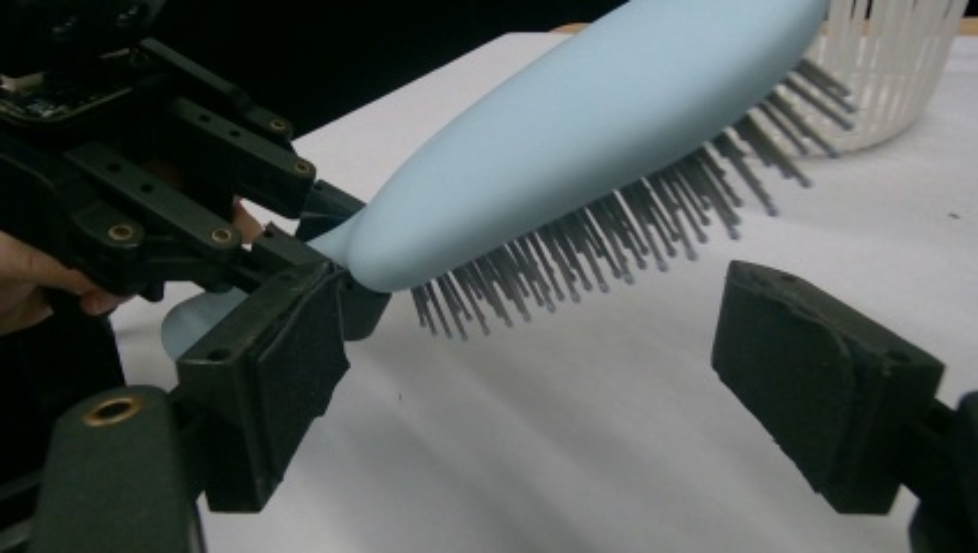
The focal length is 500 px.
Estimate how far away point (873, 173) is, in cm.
23.4
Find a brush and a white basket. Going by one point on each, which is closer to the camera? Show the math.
Brush: at (568, 185), depth ≈ 9.1 cm
White basket: at (882, 47), depth ≈ 21.4 cm
Comparison: 9.1 < 21.4
Closer: brush
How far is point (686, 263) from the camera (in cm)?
21.8
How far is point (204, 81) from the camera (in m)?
0.16
